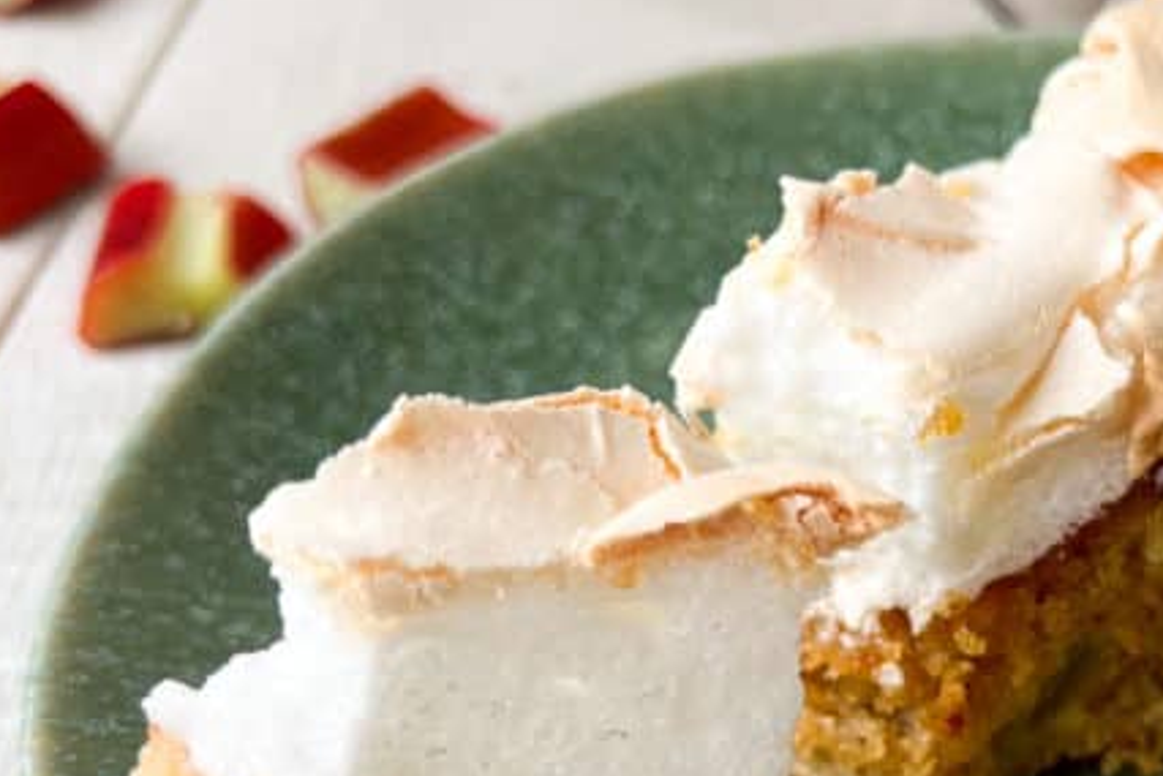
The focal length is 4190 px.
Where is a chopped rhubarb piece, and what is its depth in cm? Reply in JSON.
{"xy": [172, 260], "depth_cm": 40.9}
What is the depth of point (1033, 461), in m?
0.326
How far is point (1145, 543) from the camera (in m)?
0.343
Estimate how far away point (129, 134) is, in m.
0.438
